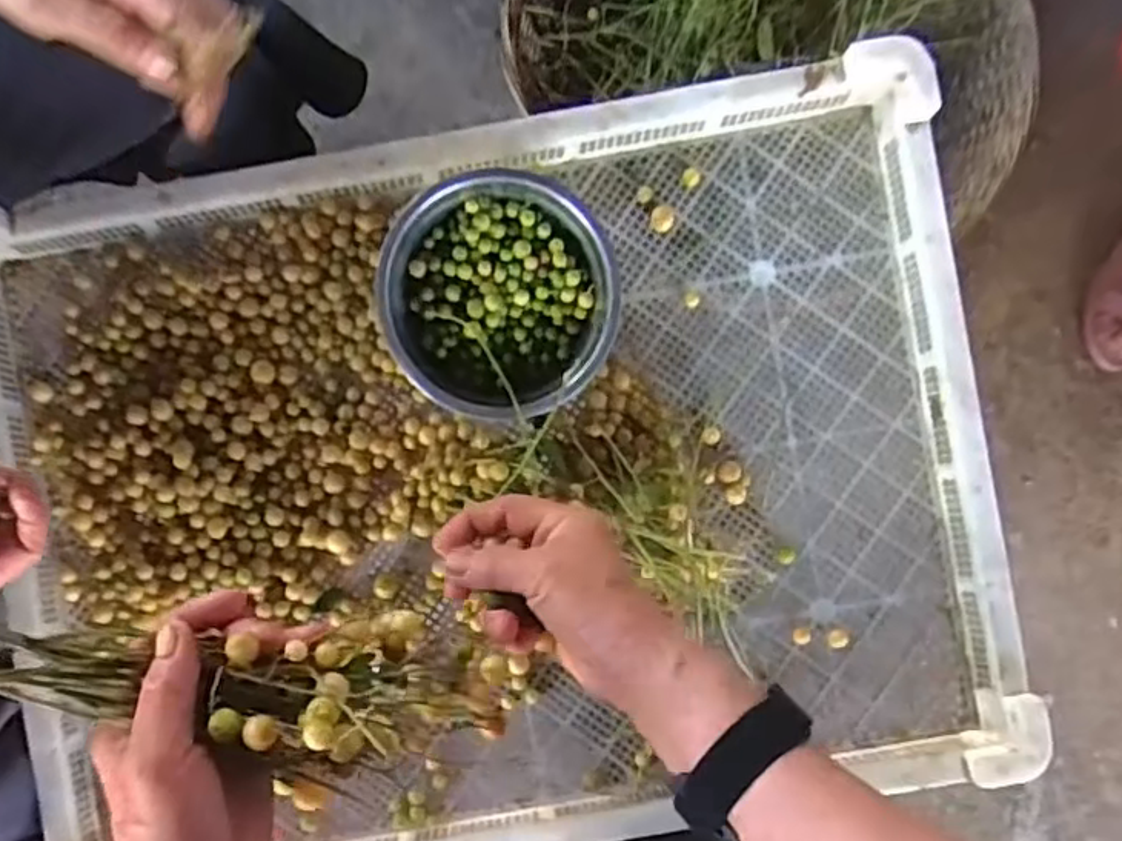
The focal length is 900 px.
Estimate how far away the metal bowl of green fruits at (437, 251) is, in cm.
71.3
